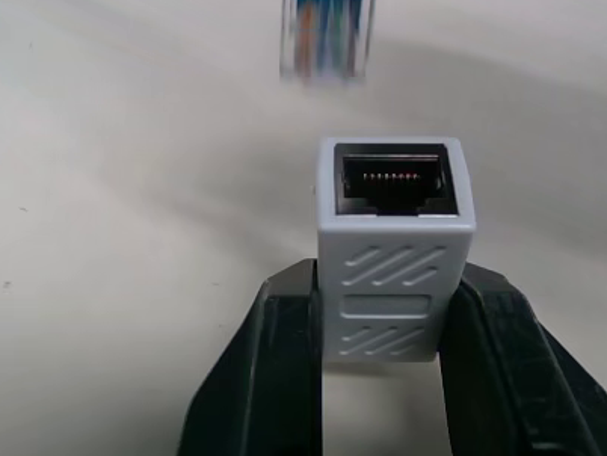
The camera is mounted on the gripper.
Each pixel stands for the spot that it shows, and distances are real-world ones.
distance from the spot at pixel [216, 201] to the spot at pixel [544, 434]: 0.094 metres.
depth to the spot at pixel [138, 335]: 0.110 metres.
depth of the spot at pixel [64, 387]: 0.101 metres.
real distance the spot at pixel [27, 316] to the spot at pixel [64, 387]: 0.020 metres.
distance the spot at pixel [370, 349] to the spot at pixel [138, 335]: 0.044 metres.
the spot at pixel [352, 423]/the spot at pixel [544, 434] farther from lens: The spot at pixel [352, 423].
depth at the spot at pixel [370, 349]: 0.095 metres.
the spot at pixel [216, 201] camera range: 0.138 metres.
